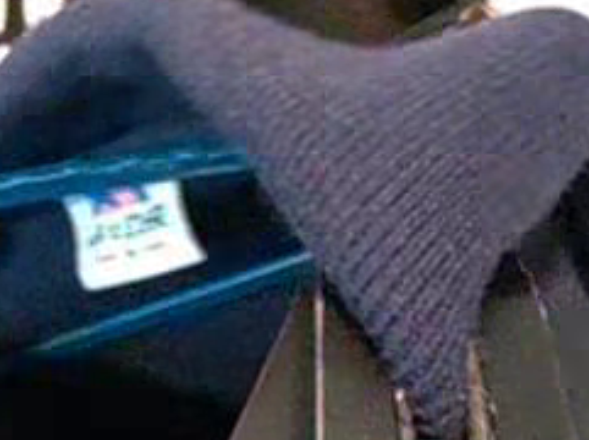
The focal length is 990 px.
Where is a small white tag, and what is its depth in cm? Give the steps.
Position in the image: (133, 231)
Edges: (77, 245), (188, 224)
Span in pixels = √((188 - 77)² + (245 - 224)²) = 113 px
Physical span ≈ 1.7 cm
Distance = focal length × physical span / span in pixels = 990 × 1.7 / 113 = 14.9 cm
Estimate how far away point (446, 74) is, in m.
0.087
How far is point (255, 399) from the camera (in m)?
0.075
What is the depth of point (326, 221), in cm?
7.8
